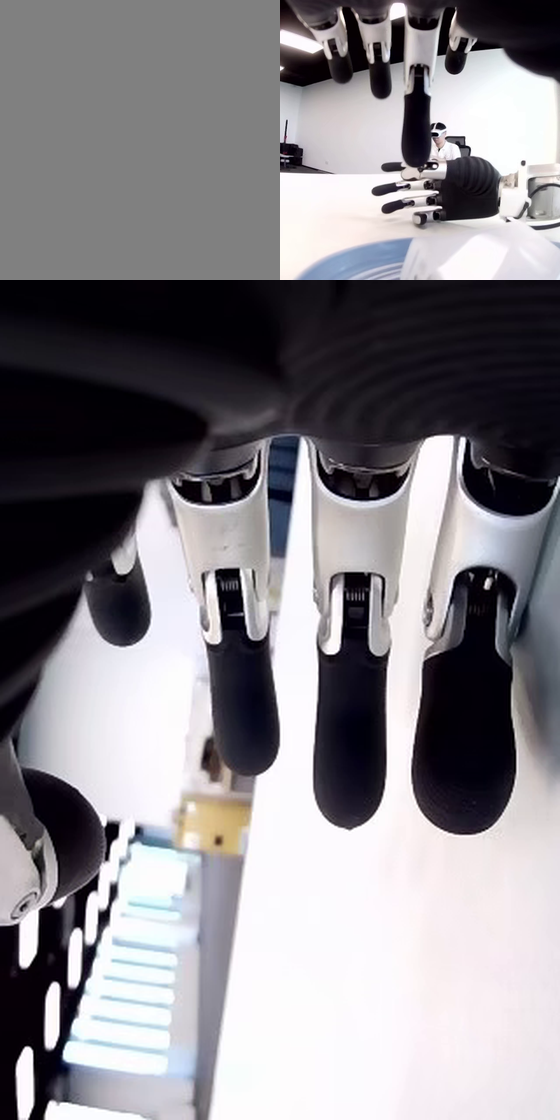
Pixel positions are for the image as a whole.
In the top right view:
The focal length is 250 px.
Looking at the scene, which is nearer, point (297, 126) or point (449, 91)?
point (449, 91)

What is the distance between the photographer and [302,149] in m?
6.145

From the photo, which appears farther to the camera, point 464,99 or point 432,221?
point 464,99

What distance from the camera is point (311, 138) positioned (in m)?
5.999

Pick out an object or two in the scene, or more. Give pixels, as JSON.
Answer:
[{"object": "person", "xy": [441, 146]}, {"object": "charger", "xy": [501, 257]}]

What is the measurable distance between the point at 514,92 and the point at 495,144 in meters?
0.951

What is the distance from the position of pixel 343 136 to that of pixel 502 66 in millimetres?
3727

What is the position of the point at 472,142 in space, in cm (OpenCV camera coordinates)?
(88.4, 4.3, 403.6)

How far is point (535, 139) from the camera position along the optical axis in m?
3.559

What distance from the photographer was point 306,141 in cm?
609.5

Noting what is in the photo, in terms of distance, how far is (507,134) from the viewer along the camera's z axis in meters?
3.784

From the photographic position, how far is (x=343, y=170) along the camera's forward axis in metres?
5.242

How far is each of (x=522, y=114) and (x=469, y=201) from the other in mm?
3832

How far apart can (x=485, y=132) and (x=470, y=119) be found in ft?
1.205

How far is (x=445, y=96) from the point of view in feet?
14.672

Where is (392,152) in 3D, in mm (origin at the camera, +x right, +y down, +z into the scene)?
(-531, 241, 4697)

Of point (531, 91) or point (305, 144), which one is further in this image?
point (305, 144)

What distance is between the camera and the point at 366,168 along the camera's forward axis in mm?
4934
